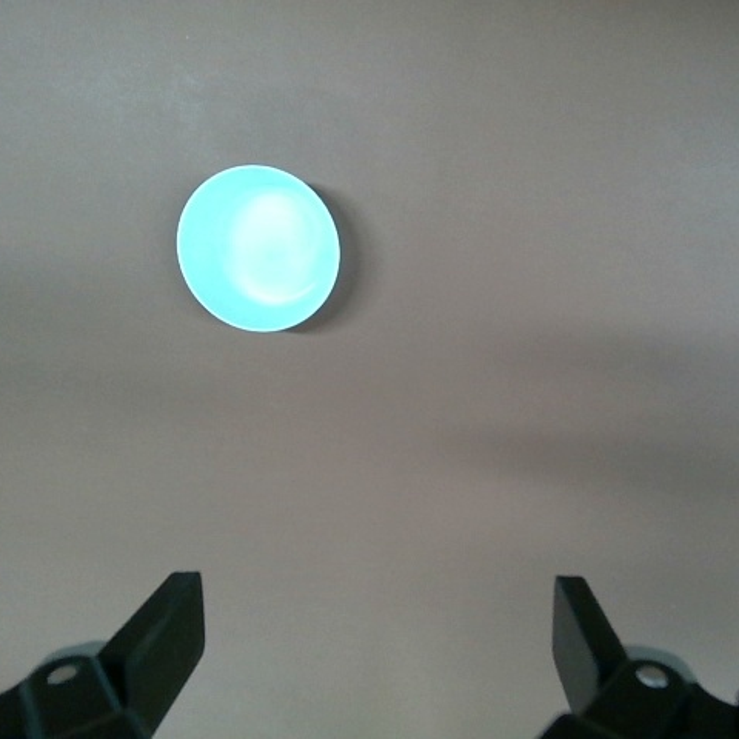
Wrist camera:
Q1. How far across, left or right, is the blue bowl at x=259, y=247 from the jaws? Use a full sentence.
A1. Laterally, the blue bowl at x=259, y=247 lies away from the gripper tips by 11.6 cm left.

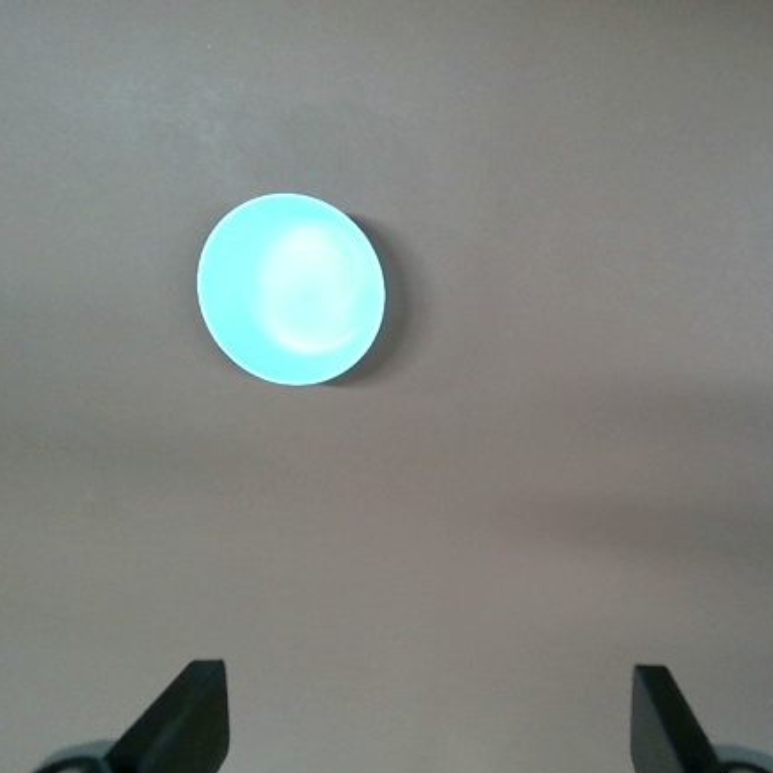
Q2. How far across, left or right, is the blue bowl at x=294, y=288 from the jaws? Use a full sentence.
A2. Laterally, the blue bowl at x=294, y=288 lies away from the gripper tips by 11.5 cm left.

